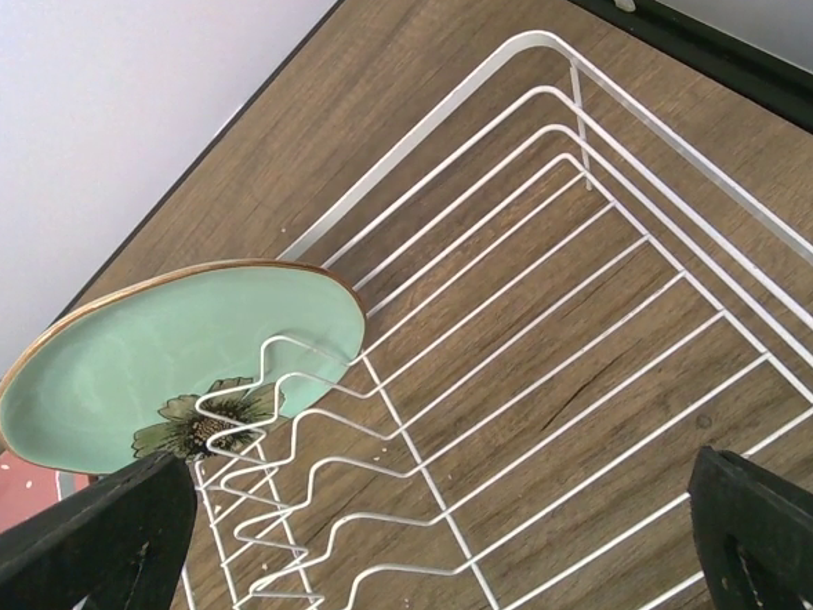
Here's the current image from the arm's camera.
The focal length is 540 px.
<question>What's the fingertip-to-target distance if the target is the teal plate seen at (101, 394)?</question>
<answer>Estimated at 26.6 cm.</answer>
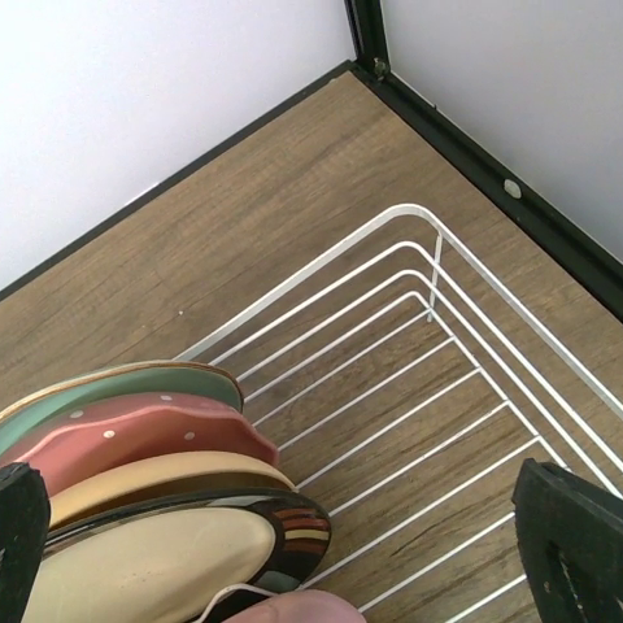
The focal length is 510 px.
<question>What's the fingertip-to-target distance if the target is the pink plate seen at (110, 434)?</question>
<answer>Estimated at 18.6 cm.</answer>
